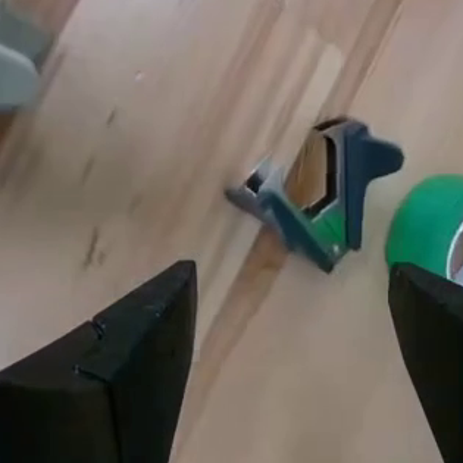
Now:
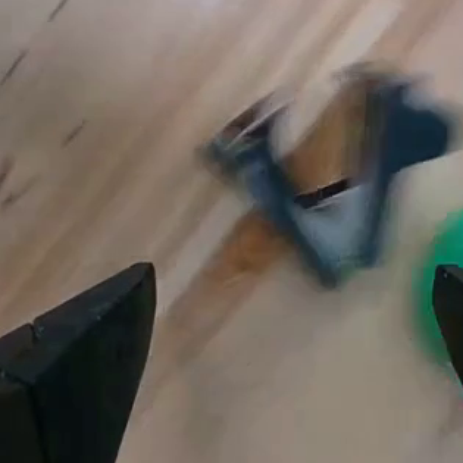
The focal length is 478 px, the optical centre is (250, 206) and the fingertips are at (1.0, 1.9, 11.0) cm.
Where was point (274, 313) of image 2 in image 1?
[291, 295]
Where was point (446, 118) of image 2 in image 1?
[393, 146]
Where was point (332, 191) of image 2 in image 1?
[322, 205]
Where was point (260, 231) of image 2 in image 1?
[273, 240]
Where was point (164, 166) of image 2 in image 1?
[201, 210]
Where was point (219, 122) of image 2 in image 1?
[234, 170]
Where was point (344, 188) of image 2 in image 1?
[329, 202]
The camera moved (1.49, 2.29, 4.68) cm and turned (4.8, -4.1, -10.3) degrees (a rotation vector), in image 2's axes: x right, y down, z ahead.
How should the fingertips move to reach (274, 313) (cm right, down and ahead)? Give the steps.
Same point in image 1: (291, 295)
Lens distortion: small
Corrected for the turn = (291, 295) rotated by (-4.8, 4.1, 10.3) degrees = (306, 347)
Shift in y = 347 - 313 = 34 px
Pixels from centre = 347 - 206 = 141 px
Depth = (focal length · move down - pixels from centre · move ahead) / shift = (478 · 2.29 - 141 · 4.68) / 34 = (1094.62 - 659.88) / 34 = 434.74 / 34 = 12.8 cm
Right of the camera = (x - centre x) · depth / focal length = (274 - 250) · 12.8 / 478 = 0.6 cm
Down from the camera = (y - centre y) · depth / focal length = (313 - 206) · 12.8 / 478 = 2.9 cm
Offset = (right, down, depth) - fingertips = (0.6, 2.9, 12.8) - (1.0, 1.9, 11.0) = (-0.4, 1.0, 1.8) cm
Between the fingers? maybe
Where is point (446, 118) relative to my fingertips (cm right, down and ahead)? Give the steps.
Same point in image 1: (393, 146)
Lens distortion: small
Corrected for the turn = (393, 146) rotated by (-4.8, 4.1, 10.3) degrees = (435, 215)
Shift in y = 215 - 118 = 97 px
Pixels from centre = 215 - 206 = 9 px
Depth = (focal length · move down - pixels from centre · move ahead) / shift = (478 · 2.29 - 9 · 4.68) / 97 = (1094.62 - 42.12) / 97 = 1052.5 / 97 = 10.9 cm
Right of the camera = (x - centre x) · depth / focal length = (446 - 250) · 10.9 / 478 = 4.5 cm
Down from the camera = (y - centre y) · depth / focal length = (118 - 206) · 10.9 / 478 = -2.0 cm
Offset = (right, down, depth) - fingertips = (4.5, -2.0, 10.9) - (1.0, 1.9, 11.0) = (3.5, -3.9, -0.1) cm
Between the fingers? no
